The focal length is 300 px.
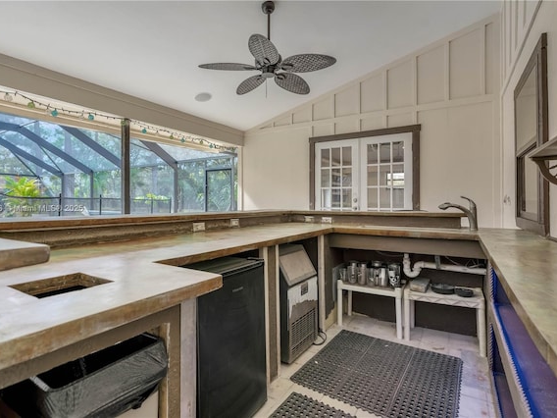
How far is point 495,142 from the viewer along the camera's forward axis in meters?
4.16

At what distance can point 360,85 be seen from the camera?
516 centimetres

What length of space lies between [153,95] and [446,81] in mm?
4278

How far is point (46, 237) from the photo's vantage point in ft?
5.29

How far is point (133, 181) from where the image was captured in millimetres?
5868

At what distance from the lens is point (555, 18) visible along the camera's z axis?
5.40 feet

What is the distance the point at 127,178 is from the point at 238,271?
3.45 meters

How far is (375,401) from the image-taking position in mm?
1875

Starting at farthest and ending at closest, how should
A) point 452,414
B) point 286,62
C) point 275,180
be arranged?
point 275,180
point 286,62
point 452,414

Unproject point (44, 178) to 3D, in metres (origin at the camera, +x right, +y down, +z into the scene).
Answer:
(-3.61, -0.48, 4.60)

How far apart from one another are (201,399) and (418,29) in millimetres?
4751

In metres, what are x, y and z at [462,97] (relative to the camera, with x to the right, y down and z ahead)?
(2.60, -1.58, 4.38)

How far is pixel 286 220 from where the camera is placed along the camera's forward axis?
364cm

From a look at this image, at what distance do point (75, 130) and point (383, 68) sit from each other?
16.4 feet

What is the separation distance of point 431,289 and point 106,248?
8.46ft

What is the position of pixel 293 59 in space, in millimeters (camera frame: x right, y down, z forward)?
(144, -1444, 2942)

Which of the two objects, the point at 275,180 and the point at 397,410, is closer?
the point at 397,410

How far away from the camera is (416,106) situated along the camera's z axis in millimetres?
4715

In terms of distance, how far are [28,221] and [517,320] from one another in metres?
2.52

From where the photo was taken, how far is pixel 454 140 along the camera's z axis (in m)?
4.47

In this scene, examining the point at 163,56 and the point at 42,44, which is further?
the point at 163,56

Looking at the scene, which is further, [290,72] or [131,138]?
[131,138]

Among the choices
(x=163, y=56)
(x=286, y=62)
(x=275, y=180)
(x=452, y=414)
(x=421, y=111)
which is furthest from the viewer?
(x=275, y=180)
